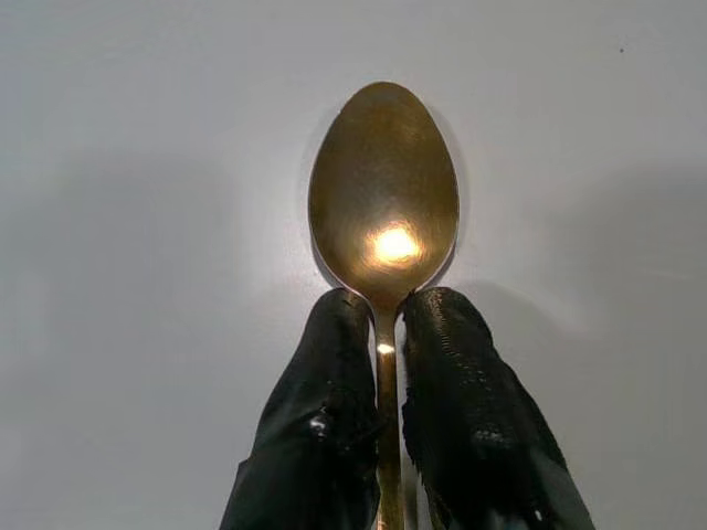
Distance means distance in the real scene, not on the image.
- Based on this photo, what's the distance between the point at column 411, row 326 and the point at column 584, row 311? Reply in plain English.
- That's roughly 5.0 cm.
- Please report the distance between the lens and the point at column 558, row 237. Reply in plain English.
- Estimated at 11.6 cm.
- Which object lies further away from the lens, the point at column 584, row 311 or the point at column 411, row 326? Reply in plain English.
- The point at column 584, row 311.
